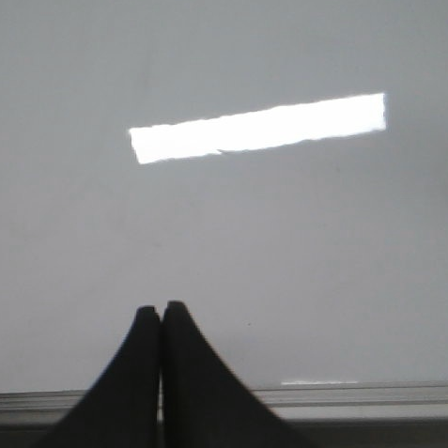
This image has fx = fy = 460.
**The bare whiteboard near x=1, y=232, left or right of the fingertips, and how much?**
10.9 cm to the left

**Suppose you drive the end effector forward by 30 cm. Would you still come up short of the bare whiteboard near x=1, y=232? Write 1 for yes and 0 for no.**
0

